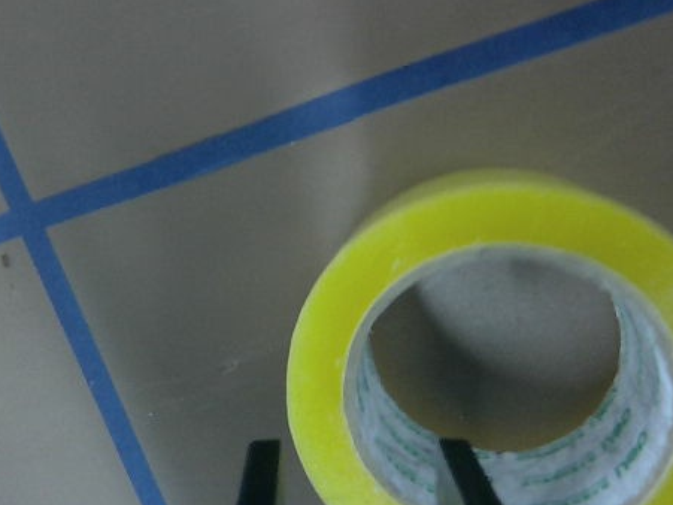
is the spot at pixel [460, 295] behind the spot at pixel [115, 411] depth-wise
no

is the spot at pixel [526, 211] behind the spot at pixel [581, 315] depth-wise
no

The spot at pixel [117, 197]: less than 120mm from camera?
no

